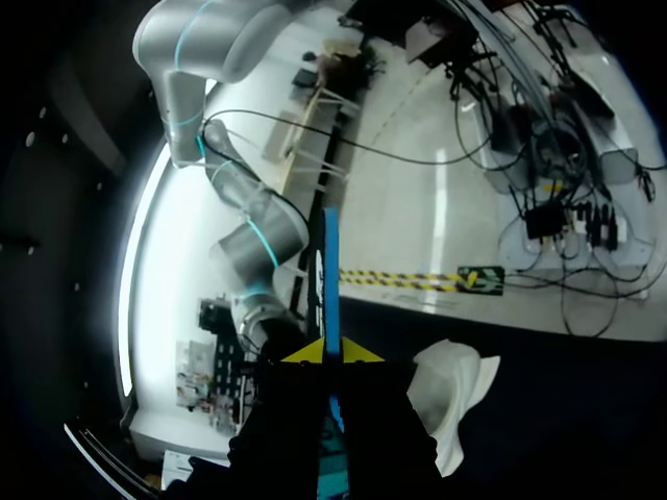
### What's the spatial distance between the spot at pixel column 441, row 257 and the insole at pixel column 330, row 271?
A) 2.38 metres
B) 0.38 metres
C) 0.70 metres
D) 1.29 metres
D

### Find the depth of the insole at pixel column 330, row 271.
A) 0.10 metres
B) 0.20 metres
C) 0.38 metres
A

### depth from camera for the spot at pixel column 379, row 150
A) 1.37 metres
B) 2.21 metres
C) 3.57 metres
B

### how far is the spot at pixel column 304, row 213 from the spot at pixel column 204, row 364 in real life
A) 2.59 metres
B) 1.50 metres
A

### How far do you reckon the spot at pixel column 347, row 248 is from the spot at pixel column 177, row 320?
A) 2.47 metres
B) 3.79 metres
A

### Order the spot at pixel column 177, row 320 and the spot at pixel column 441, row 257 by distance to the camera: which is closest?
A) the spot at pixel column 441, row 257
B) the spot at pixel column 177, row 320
A

